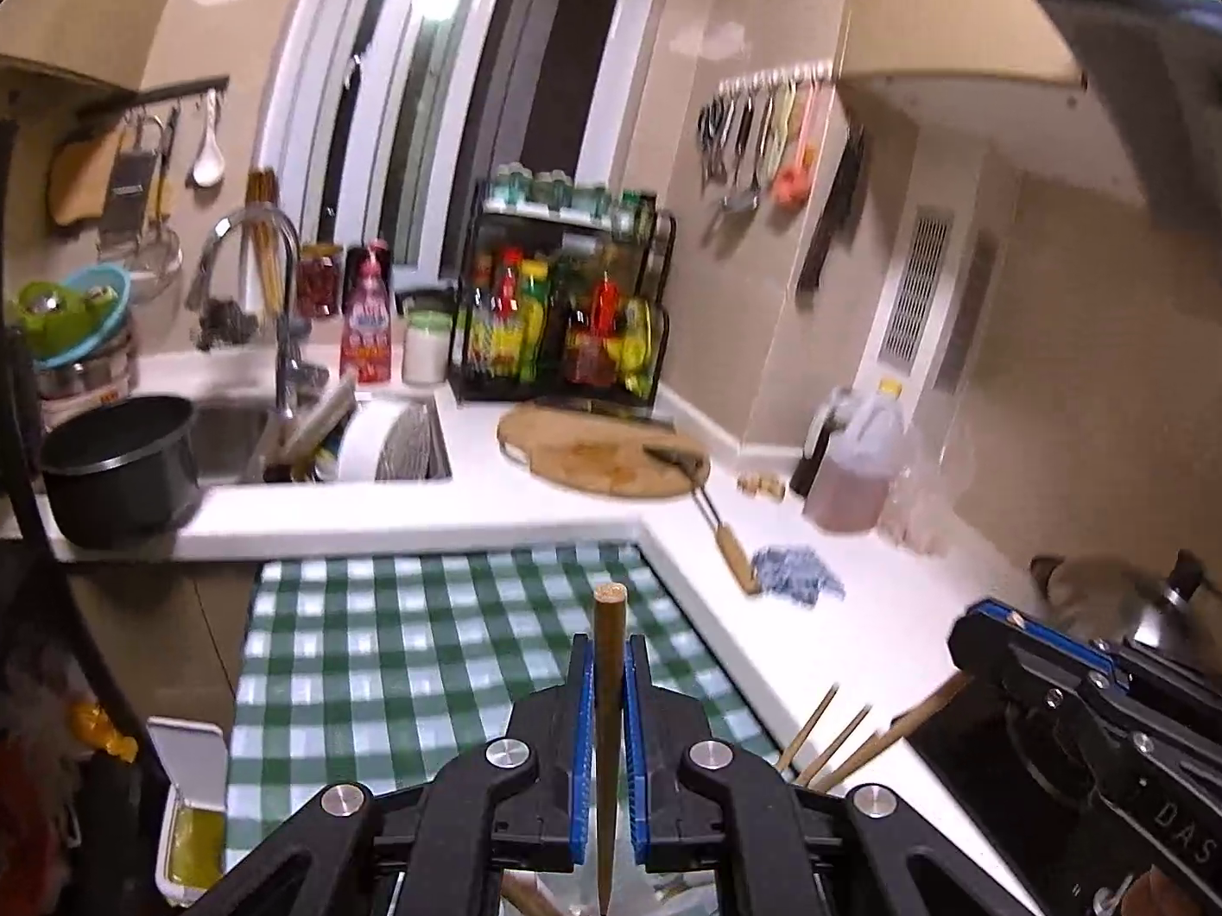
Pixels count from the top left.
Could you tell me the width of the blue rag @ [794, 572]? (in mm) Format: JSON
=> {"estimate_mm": 68}
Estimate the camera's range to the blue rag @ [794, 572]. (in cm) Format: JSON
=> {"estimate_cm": 60.2}
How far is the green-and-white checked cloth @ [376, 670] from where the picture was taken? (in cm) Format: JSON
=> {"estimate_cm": 45.3}
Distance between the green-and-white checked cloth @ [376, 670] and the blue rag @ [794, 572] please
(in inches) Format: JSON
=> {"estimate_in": 18.5}
